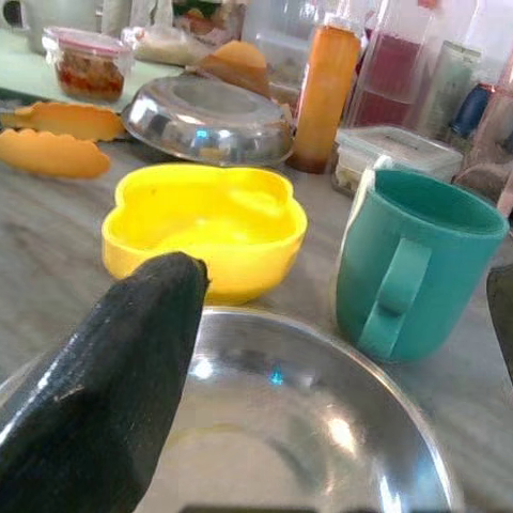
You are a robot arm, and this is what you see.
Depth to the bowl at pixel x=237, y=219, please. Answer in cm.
29.1
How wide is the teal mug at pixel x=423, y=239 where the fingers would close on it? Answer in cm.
7.3
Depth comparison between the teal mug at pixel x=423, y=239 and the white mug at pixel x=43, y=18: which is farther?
white mug
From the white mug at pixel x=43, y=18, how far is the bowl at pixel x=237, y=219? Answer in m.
0.484
